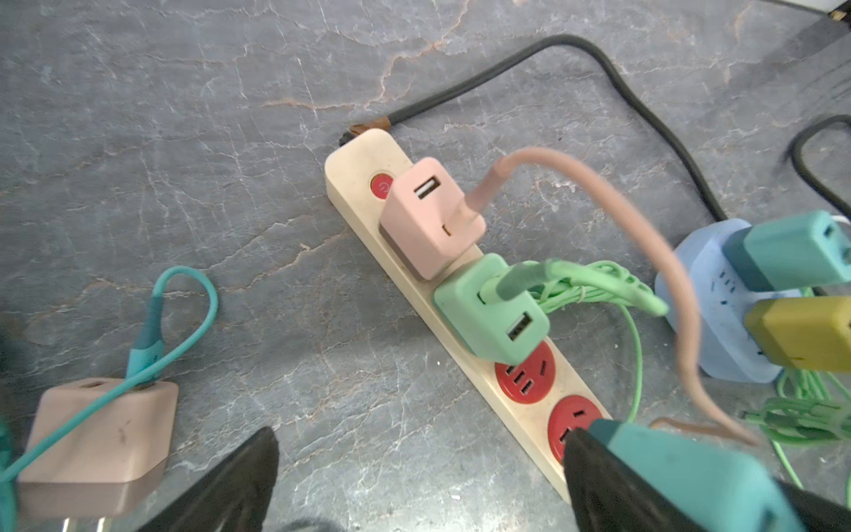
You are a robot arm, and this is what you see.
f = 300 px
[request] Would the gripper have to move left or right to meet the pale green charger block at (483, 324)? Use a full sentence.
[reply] Relative to the end effector, the pale green charger block at (483, 324) falls on the right.
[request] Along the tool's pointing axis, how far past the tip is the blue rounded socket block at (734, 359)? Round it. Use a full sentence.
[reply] The fingertips would draw level with the blue rounded socket block at (734, 359) after a forward move of 10cm.
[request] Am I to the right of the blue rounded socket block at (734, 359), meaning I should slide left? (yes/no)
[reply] no
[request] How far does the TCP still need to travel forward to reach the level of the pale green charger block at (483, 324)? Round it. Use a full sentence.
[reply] Along the tool axis, the pale green charger block at (483, 324) sits beyond the tool tip by 3cm.
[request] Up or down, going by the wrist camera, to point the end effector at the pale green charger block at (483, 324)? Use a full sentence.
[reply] Aiming the end effector at the pale green charger block at (483, 324) requires, in the camera image, a move up.
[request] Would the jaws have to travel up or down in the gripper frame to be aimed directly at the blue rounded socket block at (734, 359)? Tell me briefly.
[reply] It's down.
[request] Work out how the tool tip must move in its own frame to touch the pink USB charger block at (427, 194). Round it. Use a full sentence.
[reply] Reaching the pink USB charger block at (427, 194) means the fingers travel 0cm to the right, 6cm up and 6cm forward.
